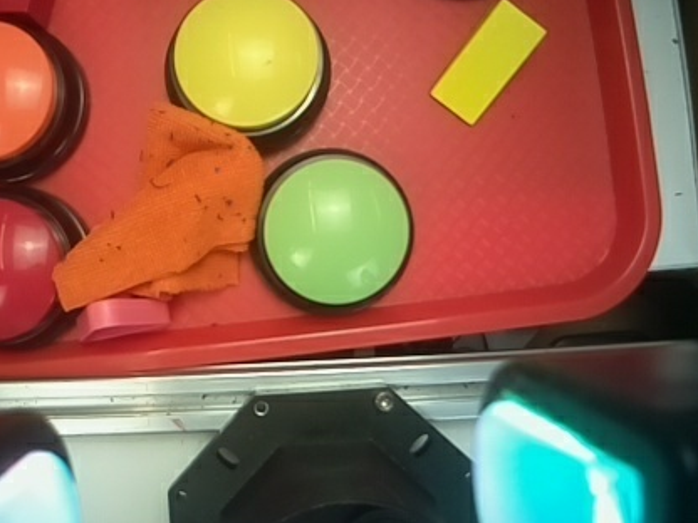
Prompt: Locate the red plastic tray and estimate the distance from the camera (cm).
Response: [611, 91], 32 cm

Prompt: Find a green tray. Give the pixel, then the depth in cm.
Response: Not in view

